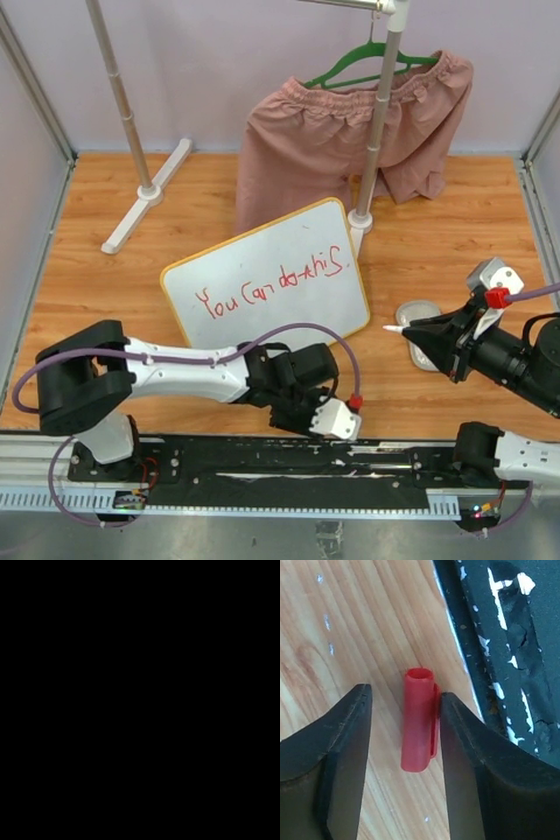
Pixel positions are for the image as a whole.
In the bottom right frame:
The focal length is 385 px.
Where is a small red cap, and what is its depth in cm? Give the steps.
Position in the image: (418, 720)
Edges: (419, 772), (422, 668)
Size in pixels = √((422 − 419)² + (772 − 668)²) = 104 px
Real size ≈ 4.3 cm
Distance = focal length × real size ÷ size in pixels = 385 × 4.3 ÷ 104 = 15.9 cm
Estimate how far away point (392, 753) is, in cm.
16.4
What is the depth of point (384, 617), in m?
0.141
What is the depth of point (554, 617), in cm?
13.7
